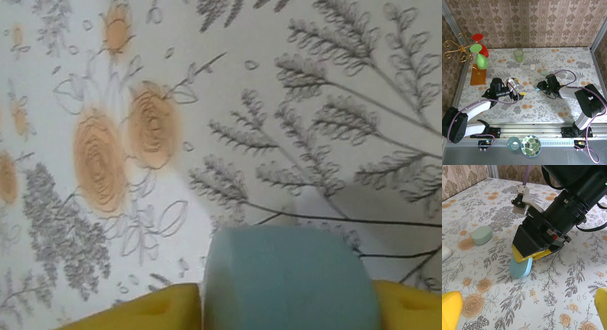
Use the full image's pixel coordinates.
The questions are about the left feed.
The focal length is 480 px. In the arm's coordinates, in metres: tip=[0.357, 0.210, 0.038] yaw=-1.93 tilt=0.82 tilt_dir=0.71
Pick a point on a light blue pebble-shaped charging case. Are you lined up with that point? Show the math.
Light blue pebble-shaped charging case: at (293, 316)
Spot straight below the gripper: (284, 307)
Error right in the image ≈ 0.012 m
Error up in the image ≈ 0.007 m
Image right, in the arm's axes = (cos(yaw), sin(yaw)) = (cos(-1.93), sin(-1.93)) = (-0.352, -0.936)
Image up, in the arm's axes = (-sin(yaw), cos(yaw)) = (0.936, -0.352)
Move = error right × image right + error up × image up = 0.012 × (-0.352, -0.936) + 0.007 × (0.936, -0.352) = (0.002, -0.014) m
Goal = tip + move = (0.357, 0.210) + (0.002, -0.014) = (0.359, 0.196) m
Length of the move = √(0.002² + (-0.014)²) = 0.014 m
Lined up (within 0.02 m)? 0.014 < 0.02, so yes
